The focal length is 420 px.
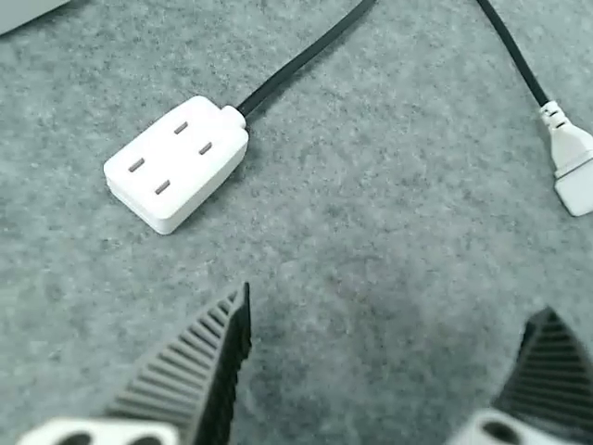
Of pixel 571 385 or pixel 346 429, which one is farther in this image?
pixel 346 429

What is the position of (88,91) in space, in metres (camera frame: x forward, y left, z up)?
(0.144, 0.068, 0.045)

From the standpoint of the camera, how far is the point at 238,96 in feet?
0.513

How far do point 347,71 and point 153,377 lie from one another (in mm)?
137

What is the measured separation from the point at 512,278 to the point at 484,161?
0.049m

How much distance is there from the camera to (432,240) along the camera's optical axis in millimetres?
160

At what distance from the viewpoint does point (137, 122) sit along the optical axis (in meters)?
0.145

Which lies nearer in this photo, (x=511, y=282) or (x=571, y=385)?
(x=571, y=385)

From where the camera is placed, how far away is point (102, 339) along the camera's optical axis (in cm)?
12.6

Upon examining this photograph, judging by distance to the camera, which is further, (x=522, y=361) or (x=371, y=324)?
(x=371, y=324)

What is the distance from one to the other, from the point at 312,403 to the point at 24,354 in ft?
0.286

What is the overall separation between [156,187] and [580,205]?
16.7 centimetres

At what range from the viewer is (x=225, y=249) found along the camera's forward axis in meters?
0.140

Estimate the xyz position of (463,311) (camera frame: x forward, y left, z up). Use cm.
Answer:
(15.6, -6.5, -3.3)

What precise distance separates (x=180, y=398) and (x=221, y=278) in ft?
0.189

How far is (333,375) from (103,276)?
8.0 cm

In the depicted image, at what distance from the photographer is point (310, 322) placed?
0.463 feet

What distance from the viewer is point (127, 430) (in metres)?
0.071

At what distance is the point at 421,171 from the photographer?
0.547 feet

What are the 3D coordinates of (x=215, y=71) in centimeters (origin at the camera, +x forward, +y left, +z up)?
(15.8, 2.7, 5.7)

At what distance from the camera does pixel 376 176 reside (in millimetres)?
161
